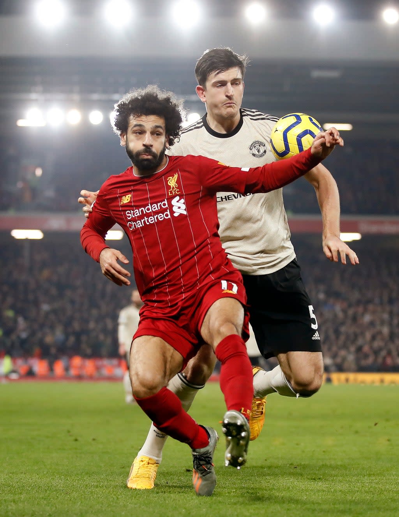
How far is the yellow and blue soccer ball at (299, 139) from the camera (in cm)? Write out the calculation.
Opposite edges: (271, 130), (322, 130)
Real size ≈ 32.7 cm
Apparent size = 322 - 271 = 51 px
Focal length ≈ 690 px
Depth = focal length · real size / apparent size = 690 · 32.7 / 51 = 442.4 cm
